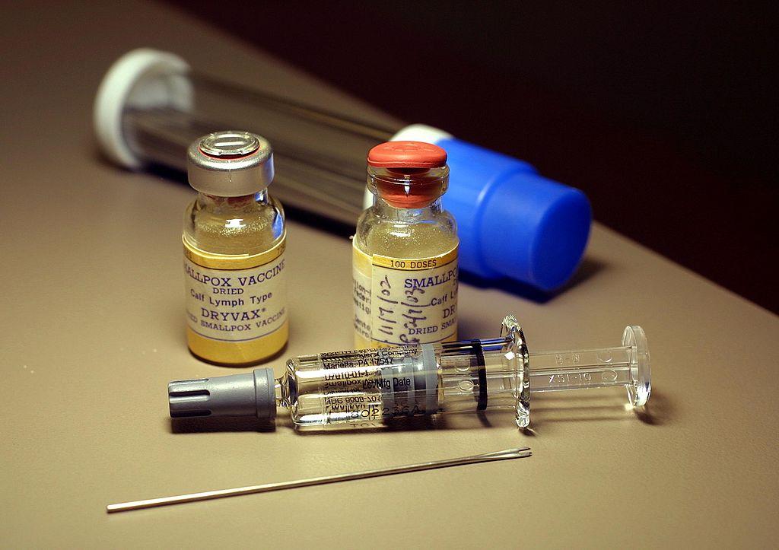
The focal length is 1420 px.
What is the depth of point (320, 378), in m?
0.210
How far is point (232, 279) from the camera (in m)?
0.215
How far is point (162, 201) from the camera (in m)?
0.284
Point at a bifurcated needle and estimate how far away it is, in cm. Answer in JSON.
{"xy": [321, 481], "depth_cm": 20.2}
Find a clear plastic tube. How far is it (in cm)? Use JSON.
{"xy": [273, 118], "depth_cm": 29.1}
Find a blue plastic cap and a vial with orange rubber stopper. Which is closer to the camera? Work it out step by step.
Blue plastic cap: at (514, 217), depth: about 24.2 cm
Vial with orange rubber stopper: at (405, 250), depth: about 21.5 cm
Depths: 21.5 < 24.2
Answer: vial with orange rubber stopper
